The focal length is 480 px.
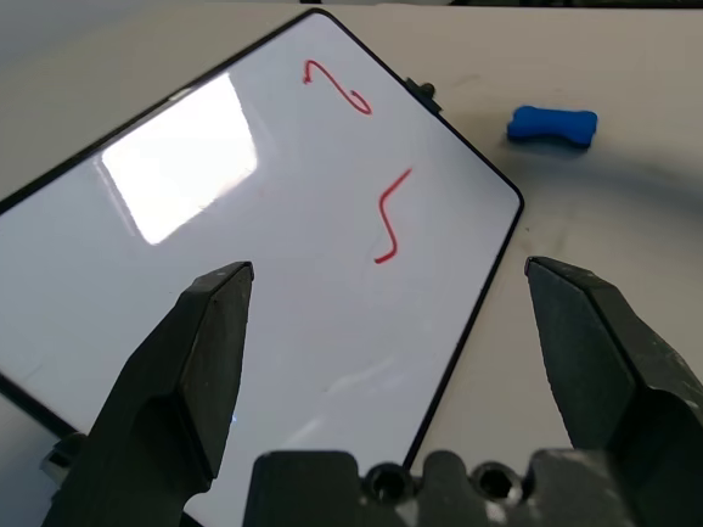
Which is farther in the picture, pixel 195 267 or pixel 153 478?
pixel 195 267

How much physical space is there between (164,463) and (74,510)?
19 mm

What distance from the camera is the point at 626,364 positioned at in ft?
0.258

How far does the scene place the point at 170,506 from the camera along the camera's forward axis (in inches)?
3.18

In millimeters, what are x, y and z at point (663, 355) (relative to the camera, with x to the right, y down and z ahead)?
(52, 15, 79)

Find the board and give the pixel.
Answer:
(269, 220)

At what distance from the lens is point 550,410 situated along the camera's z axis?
0.227m

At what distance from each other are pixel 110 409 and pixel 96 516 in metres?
0.017

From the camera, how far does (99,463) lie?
2.63 inches

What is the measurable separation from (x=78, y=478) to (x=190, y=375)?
0.022 metres

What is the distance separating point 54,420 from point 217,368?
0.367ft

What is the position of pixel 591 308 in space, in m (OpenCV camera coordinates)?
(0.046, 0.009, 0.091)

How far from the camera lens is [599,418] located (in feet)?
0.278

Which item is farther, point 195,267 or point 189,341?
point 195,267

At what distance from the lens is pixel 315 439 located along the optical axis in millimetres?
205

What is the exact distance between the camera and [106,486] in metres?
0.064

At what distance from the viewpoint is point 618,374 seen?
0.080 m

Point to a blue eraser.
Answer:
(552,125)
